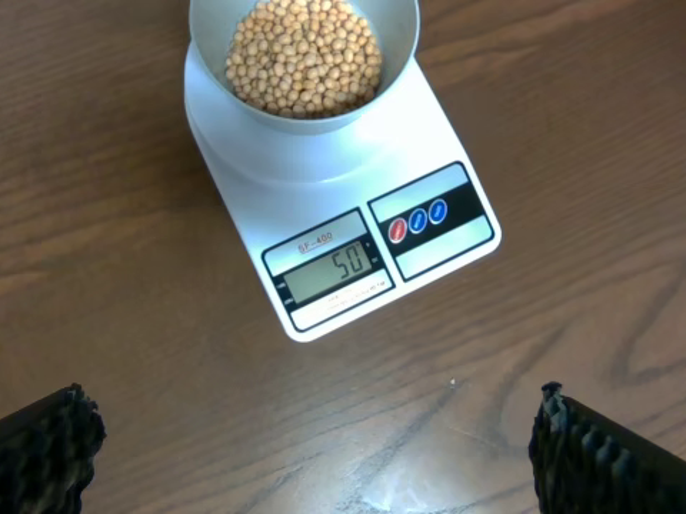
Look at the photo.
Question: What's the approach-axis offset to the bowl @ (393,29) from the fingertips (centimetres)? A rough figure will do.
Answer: 23 centimetres from the fingertips.

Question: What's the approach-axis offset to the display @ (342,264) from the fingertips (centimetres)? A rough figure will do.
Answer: 19 centimetres from the fingertips.

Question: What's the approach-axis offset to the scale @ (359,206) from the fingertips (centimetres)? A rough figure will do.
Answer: 20 centimetres from the fingertips.

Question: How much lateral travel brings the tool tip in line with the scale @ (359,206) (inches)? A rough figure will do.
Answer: I'd say 1 inch to the right.

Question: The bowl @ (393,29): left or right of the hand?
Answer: Easy: right.

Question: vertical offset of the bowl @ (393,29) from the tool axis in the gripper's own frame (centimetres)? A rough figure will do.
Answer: The gripper's vertical error to the bowl @ (393,29), expressed in its own frame, is 7 centimetres up.

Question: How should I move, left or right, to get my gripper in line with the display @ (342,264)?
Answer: The display @ (342,264)? right.

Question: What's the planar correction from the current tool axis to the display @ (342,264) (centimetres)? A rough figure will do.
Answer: Move the gripper 1 centimetre to the right and 6 centimetres down.

